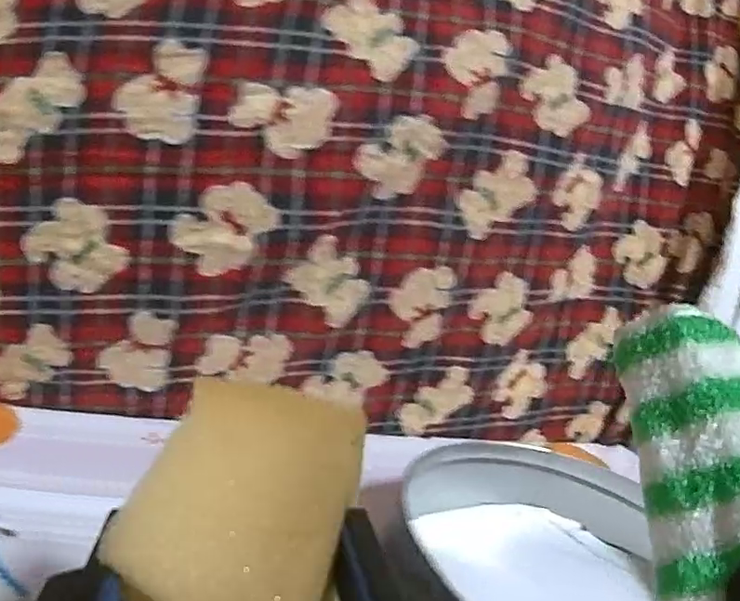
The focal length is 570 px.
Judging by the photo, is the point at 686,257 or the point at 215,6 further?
the point at 686,257

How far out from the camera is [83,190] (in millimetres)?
363

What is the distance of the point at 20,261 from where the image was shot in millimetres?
358

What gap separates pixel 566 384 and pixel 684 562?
47.8 cm

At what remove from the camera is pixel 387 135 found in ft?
1.408

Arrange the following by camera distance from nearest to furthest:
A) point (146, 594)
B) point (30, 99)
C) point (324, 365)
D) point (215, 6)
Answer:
1. point (146, 594)
2. point (30, 99)
3. point (215, 6)
4. point (324, 365)

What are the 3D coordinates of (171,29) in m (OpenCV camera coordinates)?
(-0.127, -0.197, 0.353)

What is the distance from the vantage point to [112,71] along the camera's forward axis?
0.345 meters

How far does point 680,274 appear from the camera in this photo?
2.027ft

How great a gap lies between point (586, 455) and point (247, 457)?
0.602 m

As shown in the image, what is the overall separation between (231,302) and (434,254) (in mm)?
178

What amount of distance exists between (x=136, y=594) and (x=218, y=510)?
23 mm

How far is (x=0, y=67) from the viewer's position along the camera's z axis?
312mm

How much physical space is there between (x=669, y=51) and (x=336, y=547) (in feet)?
2.181

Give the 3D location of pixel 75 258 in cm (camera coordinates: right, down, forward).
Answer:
(-21.1, -3.5, 37.3)

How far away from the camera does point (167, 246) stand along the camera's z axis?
0.397m

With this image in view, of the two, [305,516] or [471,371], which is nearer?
[305,516]

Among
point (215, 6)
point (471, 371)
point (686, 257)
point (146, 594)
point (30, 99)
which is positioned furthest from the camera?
point (686, 257)

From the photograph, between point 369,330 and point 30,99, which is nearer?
point 30,99

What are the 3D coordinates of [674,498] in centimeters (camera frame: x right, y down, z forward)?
(11.0, 6.2, 17.0)

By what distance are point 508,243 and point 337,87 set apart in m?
0.213

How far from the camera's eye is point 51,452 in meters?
0.358

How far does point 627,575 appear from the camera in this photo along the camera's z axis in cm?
37.9
